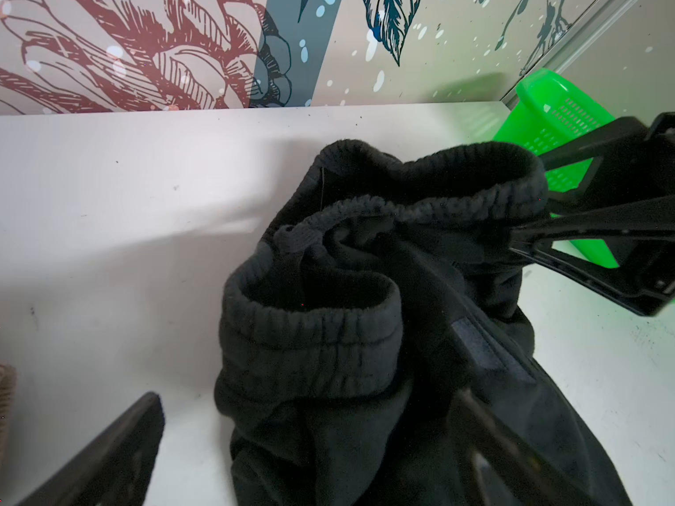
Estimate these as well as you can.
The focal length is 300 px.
1. As seen by the hand camera, should the hand move up or down to line up on the stretchy waistband at x=456, y=206?
up
2. Measured only along the gripper's pointing direction, how far away from the fingertips is the stretchy waistband at x=456, y=206 (cm)?
10.4
3. Left/right offset of the stretchy waistband at x=456, y=206 with respect to the end effector (cm)? Count right as positive.
+9.3
